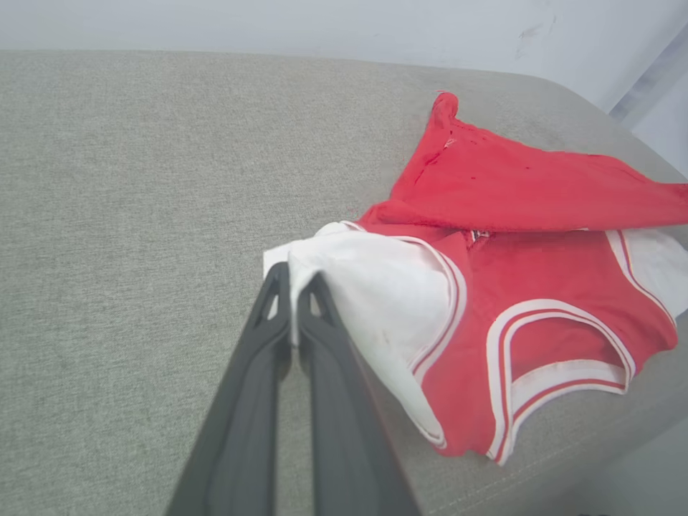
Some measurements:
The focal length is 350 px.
> How far does pixel (205,161) lie from the point of view of this shot?
A. 26.9 centimetres
B. 50.8 centimetres
C. 95.9 centimetres
A
> What's the distance to pixel (100,312) from the camera position?
A. 27.7 centimetres
B. 41.2 centimetres
C. 18.7 centimetres
C
> distance from camera to pixel (471,45)?
A. 43.5 centimetres
B. 74.8 centimetres
B
> How much farther from the camera is pixel (536,173) than pixel (641,327)?
A. 7.0 centimetres
B. 9.9 centimetres
C. 4.9 centimetres
D. 3.4 centimetres
A
> how far away is pixel (396,42) from the camera in this shot
A. 111.0 centimetres
B. 67.8 centimetres
B
> How far off is pixel (206,321) from whoever took this picture?
A. 139.9 centimetres
B. 20.2 centimetres
C. 38.5 centimetres
D. 73.4 centimetres
B
